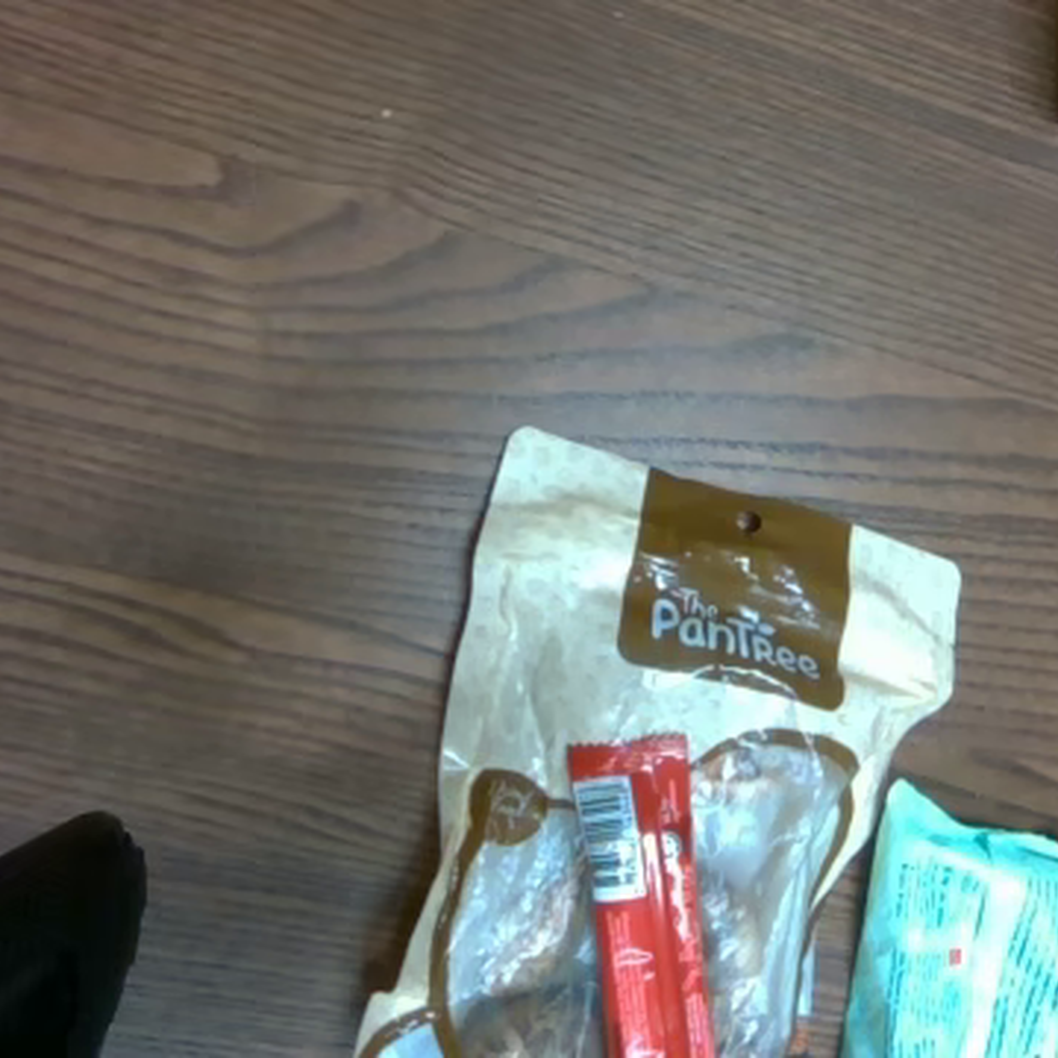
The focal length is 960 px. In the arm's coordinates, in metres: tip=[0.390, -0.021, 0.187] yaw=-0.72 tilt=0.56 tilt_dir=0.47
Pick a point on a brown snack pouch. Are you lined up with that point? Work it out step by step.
Brown snack pouch: at (695, 612)
Where the gripper would land: (487, 690)
Offset right in the picture ≈ 0.057 m
Offset up in the picture ≈ 0.022 m
Picture right, in the arm's axes = (cos(yaw), sin(yaw)) = (cos(-0.72), sin(-0.72)) = (0.752, -0.659)
Picture up, in the arm's axes = (-sin(yaw), cos(yaw)) = (0.659, 0.752)
Move = offset right × picture right + offset up × picture up = 0.057 × (0.752, -0.659) + 0.022 × (0.659, 0.752) = (0.057, -0.021) m
New position = tip + move = (0.390, -0.021) + (0.057, -0.021) = (0.447, -0.042) m
Length of the move = √(0.057² + (-0.021)²) = 0.061 m
Lined up (within 0.02 m)? 0.061 ≥ 0.02, so no
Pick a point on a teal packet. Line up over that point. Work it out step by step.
Teal packet: at (980, 936)
Where the gripper would land: (487, 690)
Offset right in the picture ≈ 0.148 m
Offset up in the picture ≈ -0.075 m
Picture right, in the arm's axes = (cos(yaw), sin(yaw)) = (cos(-0.72), sin(-0.72)) = (0.752, -0.659)
Picture up, in the arm's axes = (-sin(yaw), cos(yaw)) = (0.659, 0.752)
Move = offset right × picture right + offset up × picture up = 0.148 × (0.752, -0.659) + (-0.075) × (0.659, 0.752) = (0.062, -0.154) m
New position = tip + move = (0.390, -0.021) + (0.062, -0.154) = (0.452, -0.175) m
Length of the move = √(0.062² + (-0.154)²) = 0.166 m
Lined up to begin with (within 0.02 m)? 0.166 ≥ 0.02, so no
